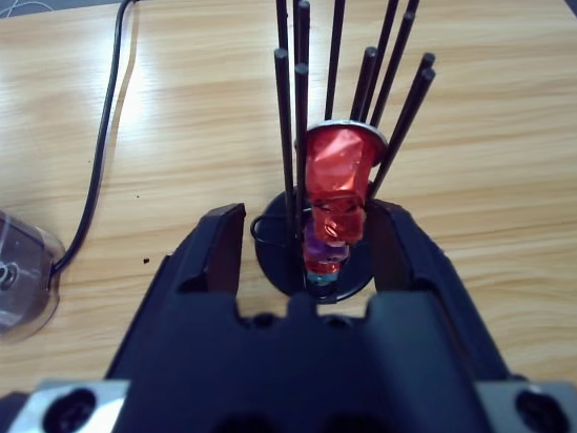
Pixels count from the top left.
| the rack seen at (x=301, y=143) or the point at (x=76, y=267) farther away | point at (x=76, y=267) |
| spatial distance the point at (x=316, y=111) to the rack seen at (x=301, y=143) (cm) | 24.2 |
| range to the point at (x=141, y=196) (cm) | 29.6 |
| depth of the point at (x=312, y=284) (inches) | 9.3 |
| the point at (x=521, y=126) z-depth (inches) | 12.7 |
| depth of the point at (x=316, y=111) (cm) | 33.2 |
